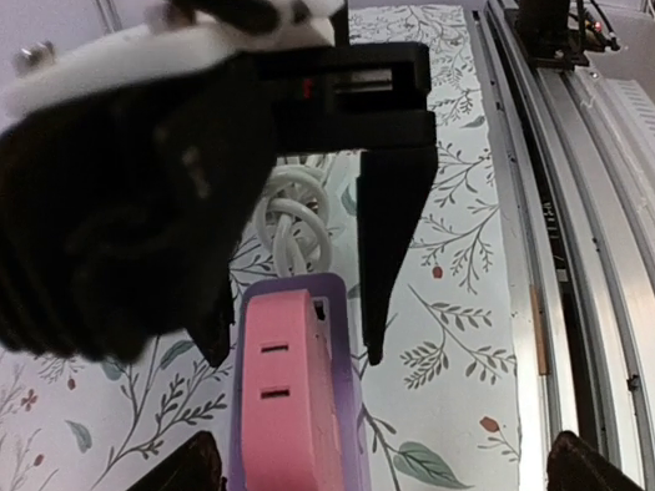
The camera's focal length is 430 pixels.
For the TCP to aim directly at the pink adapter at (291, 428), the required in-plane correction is 2.1 centimeters left and 1.3 centimeters up.
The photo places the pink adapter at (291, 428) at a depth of 8.7 centimeters.
